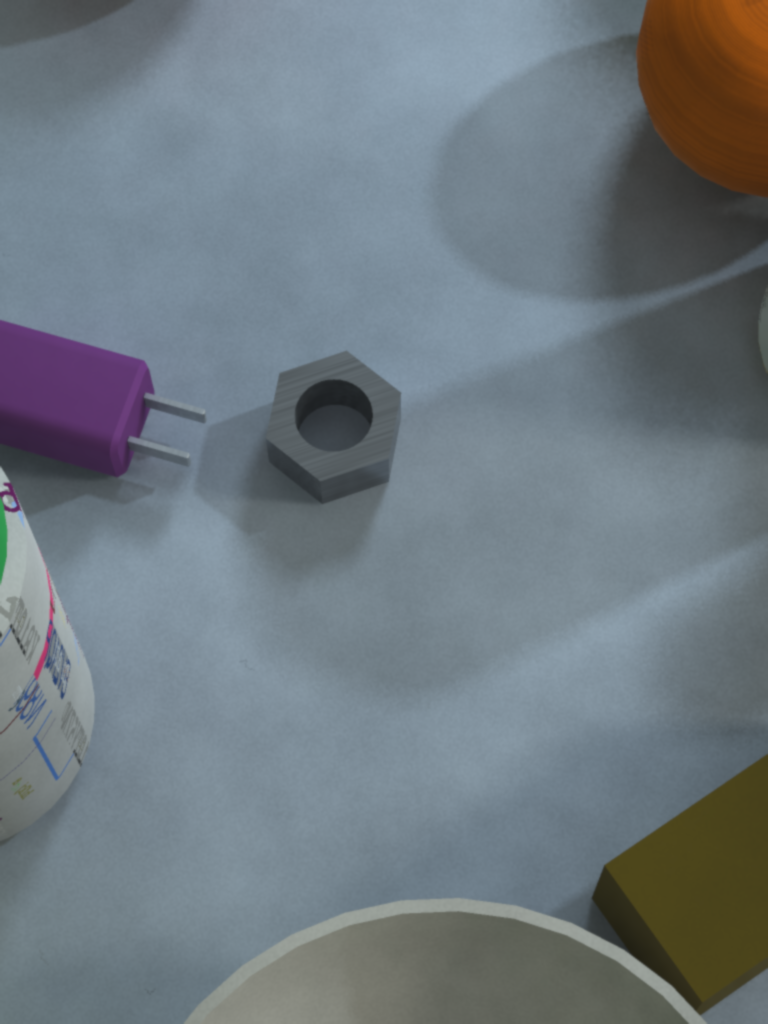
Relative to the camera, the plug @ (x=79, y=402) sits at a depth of 60.8 centimetres.
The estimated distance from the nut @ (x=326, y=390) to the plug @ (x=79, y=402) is 6.5 centimetres.
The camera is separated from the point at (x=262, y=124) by 66.3 centimetres.
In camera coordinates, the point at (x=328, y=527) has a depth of 62.1 centimetres.
